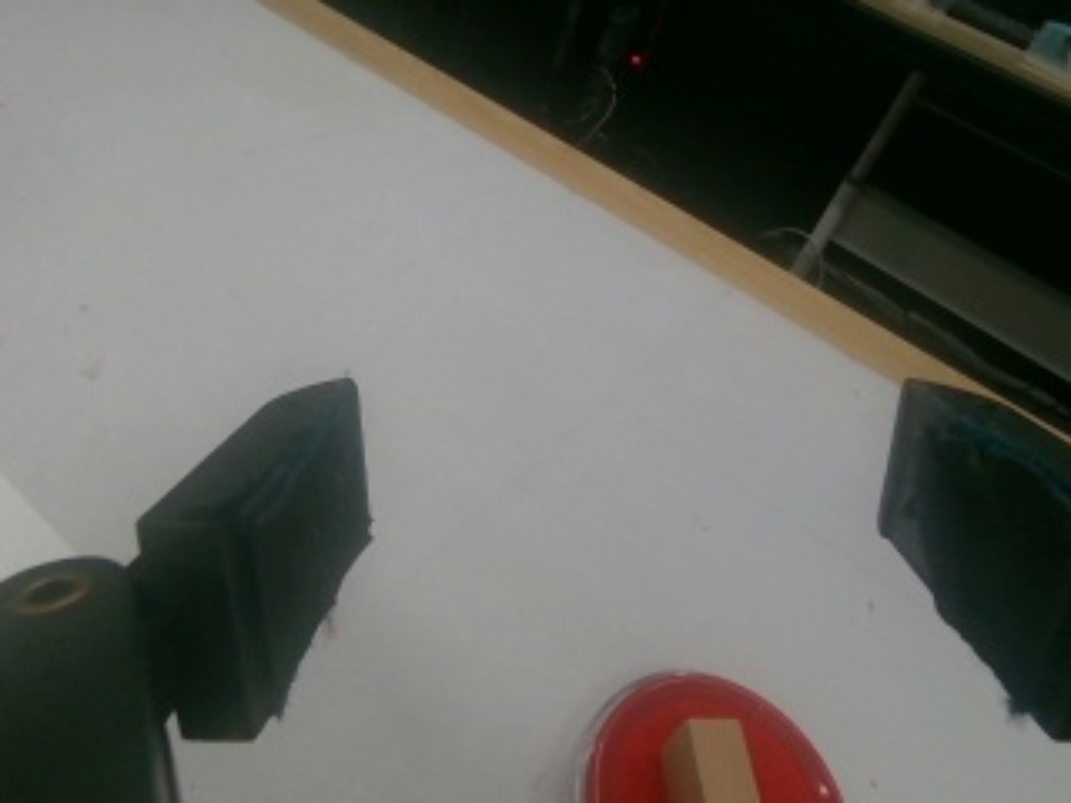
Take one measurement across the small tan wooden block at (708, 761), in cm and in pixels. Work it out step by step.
Physical span ≈ 2.2 cm
Endpoints: (664, 761), (748, 761)
Span in pixels = 748 − 664 = 84 px
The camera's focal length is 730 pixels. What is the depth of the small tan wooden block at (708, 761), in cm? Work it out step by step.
Depth = focal length × physical span / span in pixels = 730 × 2.2 / 84 = 19.1 cm
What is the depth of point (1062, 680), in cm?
7.1
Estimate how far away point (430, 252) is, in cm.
36.6
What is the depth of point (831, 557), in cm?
29.3
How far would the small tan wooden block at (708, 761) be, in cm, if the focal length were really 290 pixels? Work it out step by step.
Depth = focal length × physical span / span in pixels = 290 × 2.2 / 84 = 7.6 cm
